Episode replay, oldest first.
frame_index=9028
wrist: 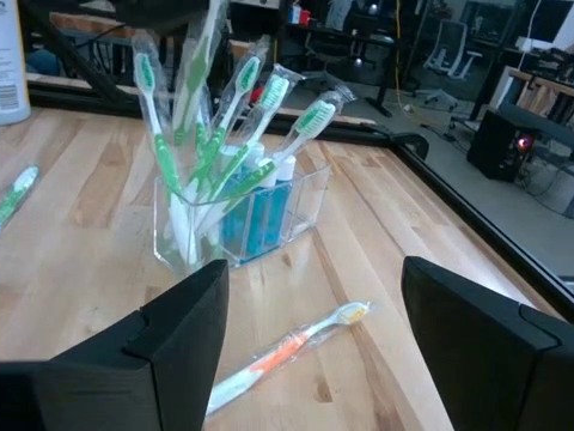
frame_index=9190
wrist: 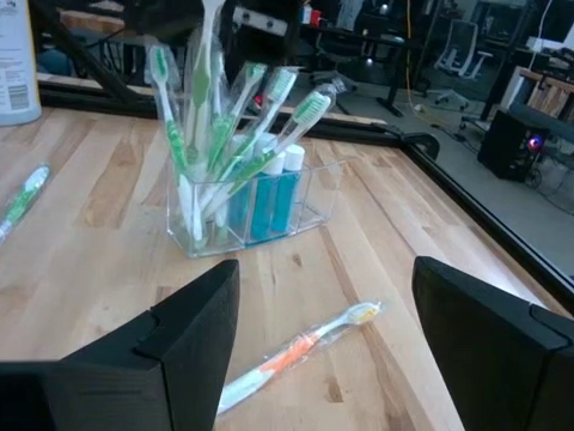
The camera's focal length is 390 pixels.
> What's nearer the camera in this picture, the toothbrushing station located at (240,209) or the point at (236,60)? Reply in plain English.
Of the toothbrushing station located at (240,209) and the point at (236,60), the camera is closer to the point at (236,60).
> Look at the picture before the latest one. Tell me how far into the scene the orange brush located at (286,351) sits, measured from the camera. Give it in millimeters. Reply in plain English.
Looking through the camera, the orange brush located at (286,351) is about 284 millimeters away.
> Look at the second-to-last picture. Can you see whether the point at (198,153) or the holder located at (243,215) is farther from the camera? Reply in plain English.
Of the point at (198,153) and the holder located at (243,215), the more distant from the viewpoint is the holder located at (243,215).
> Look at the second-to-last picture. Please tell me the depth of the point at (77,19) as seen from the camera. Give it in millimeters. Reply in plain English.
The depth of the point at (77,19) is 1416 millimeters.
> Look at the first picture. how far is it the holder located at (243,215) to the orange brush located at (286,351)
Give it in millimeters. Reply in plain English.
From the holder located at (243,215) to the orange brush located at (286,351) it is 115 millimeters.
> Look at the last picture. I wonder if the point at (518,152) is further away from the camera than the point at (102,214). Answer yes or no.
Yes.
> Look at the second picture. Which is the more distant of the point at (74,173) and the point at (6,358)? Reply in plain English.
In terms of distance to the camera, between the point at (74,173) and the point at (6,358) the larger belongs to the point at (74,173).
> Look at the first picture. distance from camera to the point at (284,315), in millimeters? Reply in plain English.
The depth at the point at (284,315) is 324 millimeters.
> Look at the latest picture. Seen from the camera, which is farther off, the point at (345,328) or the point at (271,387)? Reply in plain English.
Depth comparison of the point at (345,328) and the point at (271,387): the farther is the point at (345,328).
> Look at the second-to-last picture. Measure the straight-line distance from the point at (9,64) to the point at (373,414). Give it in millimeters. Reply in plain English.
The real-world distance between the point at (9,64) and the point at (373,414) is approximately 584 millimeters.
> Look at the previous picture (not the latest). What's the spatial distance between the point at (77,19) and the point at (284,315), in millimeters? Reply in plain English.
The estimated distance from the point at (284,315) to the point at (77,19) is 1559 millimeters.
